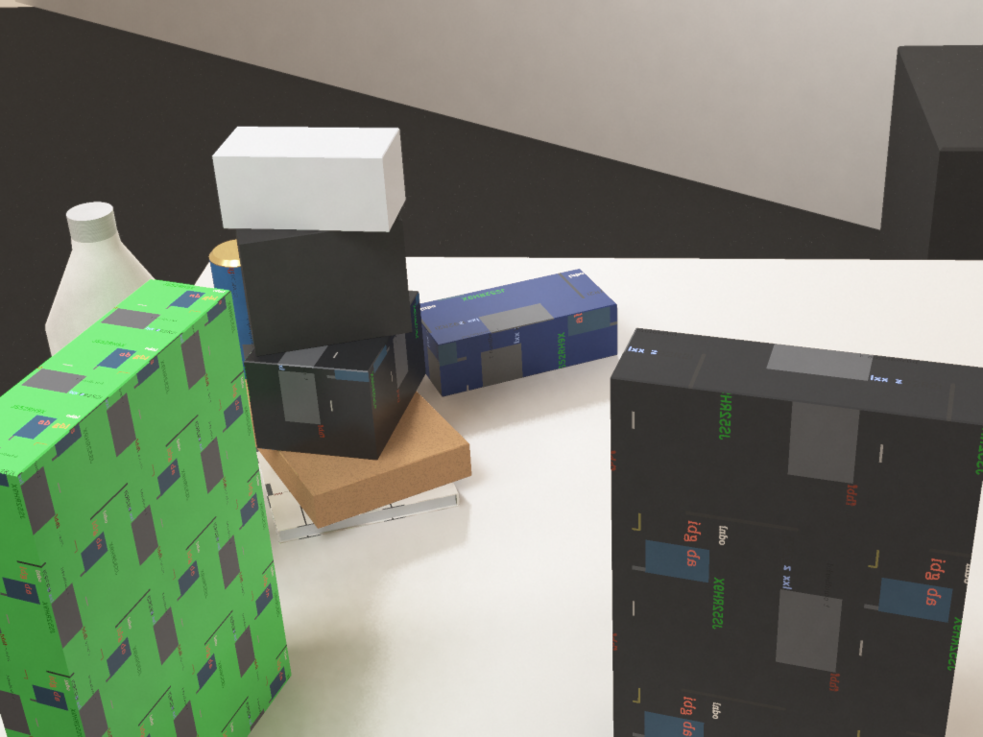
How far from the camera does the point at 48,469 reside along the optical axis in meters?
0.714

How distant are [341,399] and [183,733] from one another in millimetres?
330

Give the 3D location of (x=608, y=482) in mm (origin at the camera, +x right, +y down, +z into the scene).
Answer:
(97, 94, 1191)

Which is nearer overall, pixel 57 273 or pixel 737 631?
pixel 737 631

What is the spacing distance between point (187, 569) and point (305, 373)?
11.79 inches

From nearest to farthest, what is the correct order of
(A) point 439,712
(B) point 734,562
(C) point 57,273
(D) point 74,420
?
(D) point 74,420 → (B) point 734,562 → (A) point 439,712 → (C) point 57,273

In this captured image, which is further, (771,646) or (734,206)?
(734,206)

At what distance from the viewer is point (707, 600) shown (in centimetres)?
82.4

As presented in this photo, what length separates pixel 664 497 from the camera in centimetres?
79.8

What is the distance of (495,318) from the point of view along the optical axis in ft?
4.371

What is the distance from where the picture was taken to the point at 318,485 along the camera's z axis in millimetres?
1128

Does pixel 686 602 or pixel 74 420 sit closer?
pixel 74 420

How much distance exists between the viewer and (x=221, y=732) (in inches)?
36.24

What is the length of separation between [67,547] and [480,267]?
864 millimetres

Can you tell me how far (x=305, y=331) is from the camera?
3.738ft

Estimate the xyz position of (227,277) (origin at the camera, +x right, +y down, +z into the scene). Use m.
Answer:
(-0.237, -0.081, 1.290)

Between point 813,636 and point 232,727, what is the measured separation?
379 millimetres

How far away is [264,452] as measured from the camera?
47.91 inches

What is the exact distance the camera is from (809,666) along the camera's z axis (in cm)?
82.4

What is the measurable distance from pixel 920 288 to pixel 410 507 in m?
0.614

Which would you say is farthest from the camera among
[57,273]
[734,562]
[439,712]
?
[57,273]

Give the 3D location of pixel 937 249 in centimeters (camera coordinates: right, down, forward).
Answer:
(67.1, -18.0, 216.4)

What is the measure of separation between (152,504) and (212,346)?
0.100m
